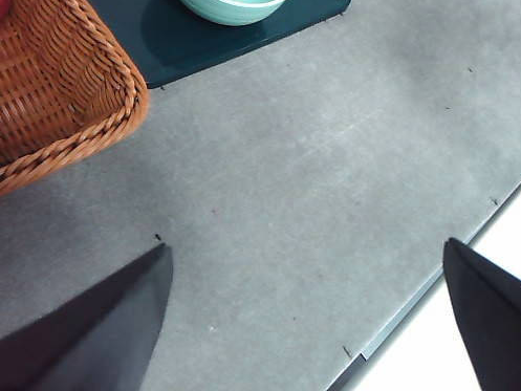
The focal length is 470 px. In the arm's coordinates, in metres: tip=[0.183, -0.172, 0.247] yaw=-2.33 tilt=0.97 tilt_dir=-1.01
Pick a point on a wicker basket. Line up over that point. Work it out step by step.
Wicker basket: at (67, 91)
Going straight down, the gripper lands at: (189, 369)
Error right in the image: about -0.112 m
Error up in the image: about 0.171 m
Image right, in the arm's axes = (cos(yaw), sin(yaw)) = (cos(-2.33), sin(-2.33)) = (-0.688, -0.725)
Image up, in the arm's axes = (-sin(yaw), cos(yaw)) = (0.725, -0.688)
Move = error right * image right + error up * image up = -0.112 * (-0.688, -0.725) + 0.171 * (0.725, -0.688) = (0.201, -0.036) m
Goal = tip + move = (0.183, -0.172) + (0.201, -0.036) = (0.384, -0.208) m
Length of the move = sqrt(0.201^2 + (-0.036)^2) = 0.204 m
Lined up already (within 0.02 m)? 0.204 >= 0.02, so no
